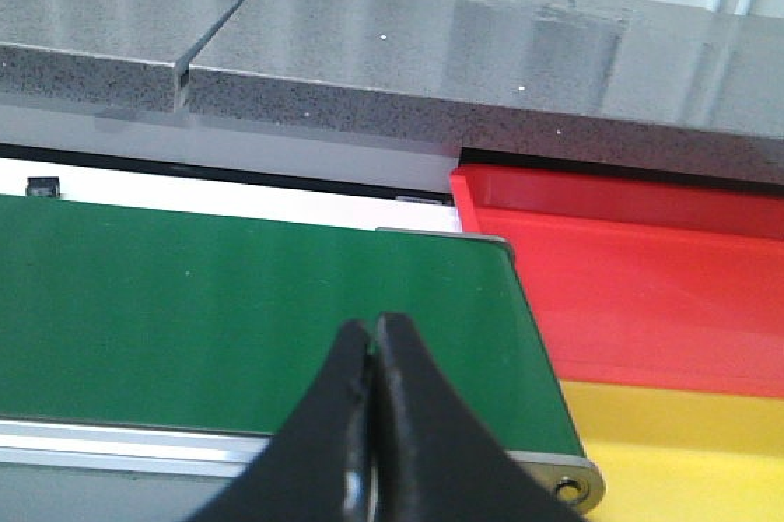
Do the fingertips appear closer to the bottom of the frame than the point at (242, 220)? yes
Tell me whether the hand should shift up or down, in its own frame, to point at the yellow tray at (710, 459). down
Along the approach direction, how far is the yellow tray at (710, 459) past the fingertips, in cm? 18.0
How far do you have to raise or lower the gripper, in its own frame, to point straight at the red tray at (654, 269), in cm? down by 16.9
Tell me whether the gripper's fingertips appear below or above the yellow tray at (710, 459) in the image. above
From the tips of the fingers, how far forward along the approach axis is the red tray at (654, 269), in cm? 36.2
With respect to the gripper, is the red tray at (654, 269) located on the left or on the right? right
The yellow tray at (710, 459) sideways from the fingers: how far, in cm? right by 16.5
